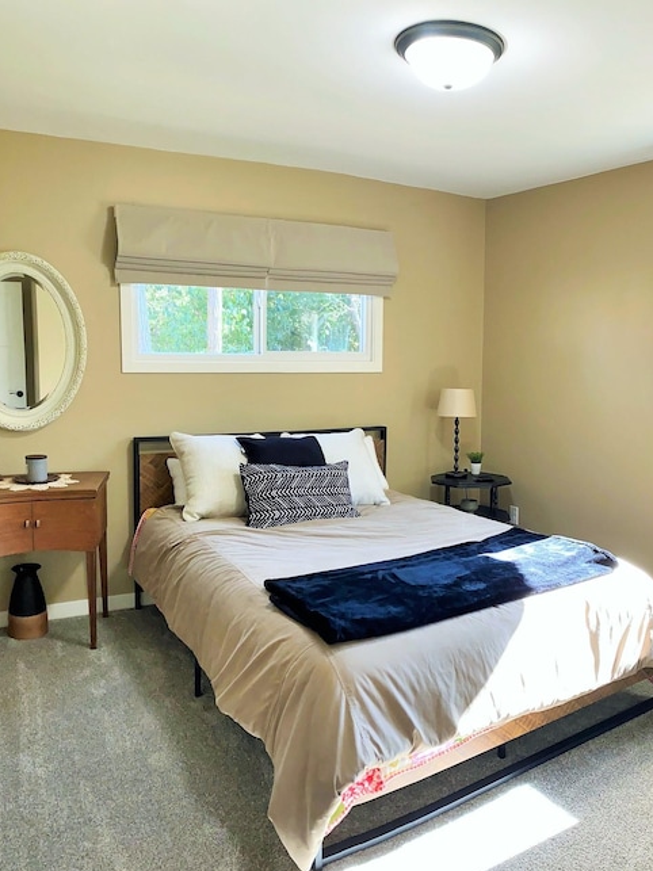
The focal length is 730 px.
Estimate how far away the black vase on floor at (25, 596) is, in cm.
352.0
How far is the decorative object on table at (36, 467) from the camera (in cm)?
338.9
